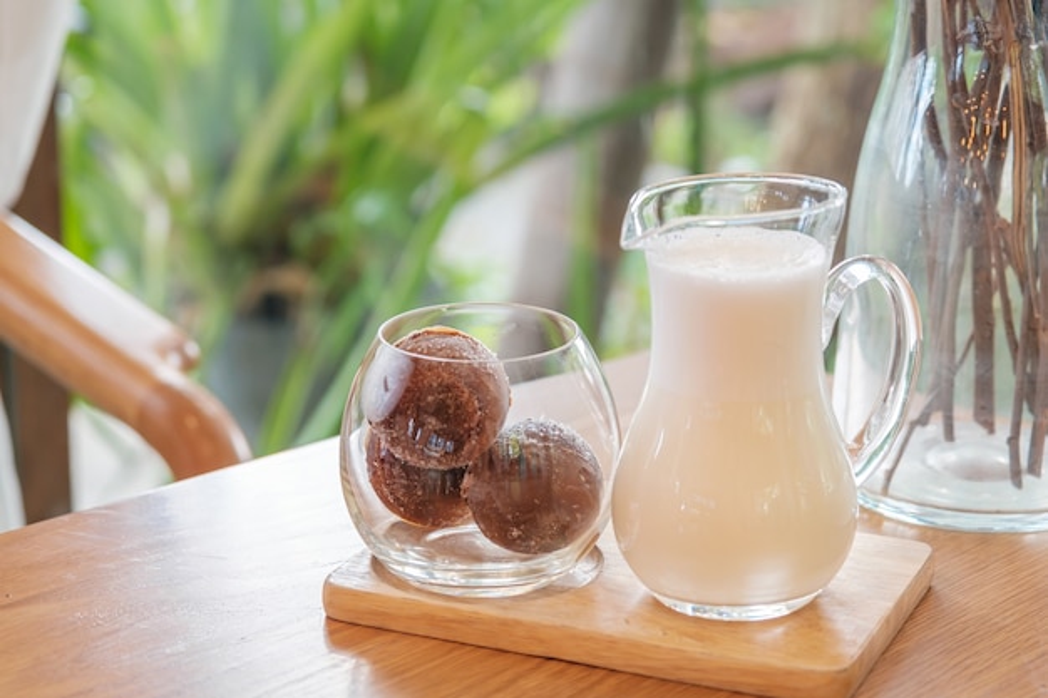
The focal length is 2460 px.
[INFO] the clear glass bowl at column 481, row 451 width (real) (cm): 10
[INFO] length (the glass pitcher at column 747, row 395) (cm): 15
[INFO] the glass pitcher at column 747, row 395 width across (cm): 9
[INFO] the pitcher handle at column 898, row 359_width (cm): 4
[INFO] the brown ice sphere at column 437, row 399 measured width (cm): 5
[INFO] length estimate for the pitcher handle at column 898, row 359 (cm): 8
